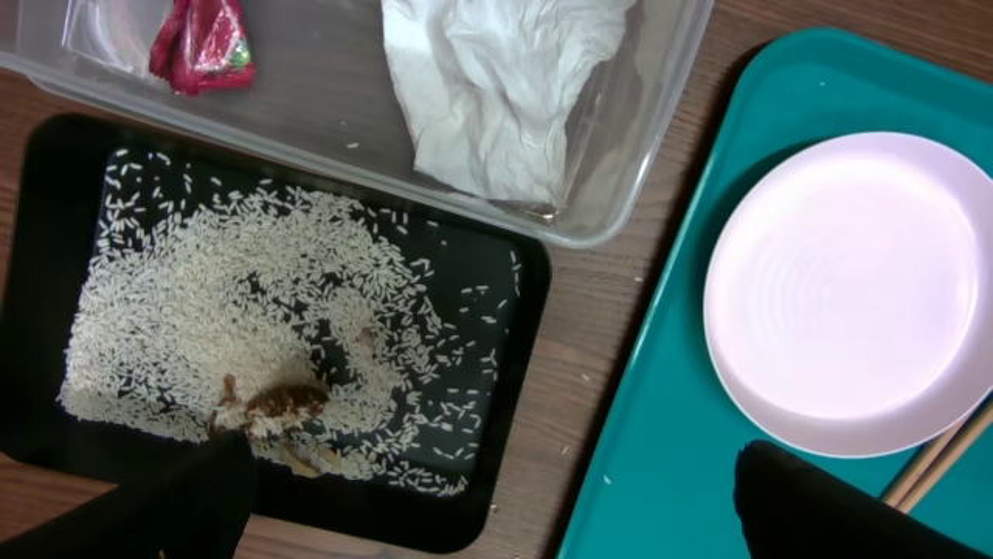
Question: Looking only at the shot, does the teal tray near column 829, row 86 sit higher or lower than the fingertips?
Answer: Higher.

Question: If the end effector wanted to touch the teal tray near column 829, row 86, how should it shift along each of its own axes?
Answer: 19.3 cm right, 4.6 cm up, 24.2 cm forward.

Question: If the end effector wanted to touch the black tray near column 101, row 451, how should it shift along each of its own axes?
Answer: 24.1 cm left, 15.5 cm down, 15.6 cm forward.

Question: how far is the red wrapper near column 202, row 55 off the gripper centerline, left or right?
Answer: 15.4 cm left.

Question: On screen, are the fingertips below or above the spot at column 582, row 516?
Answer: Above.

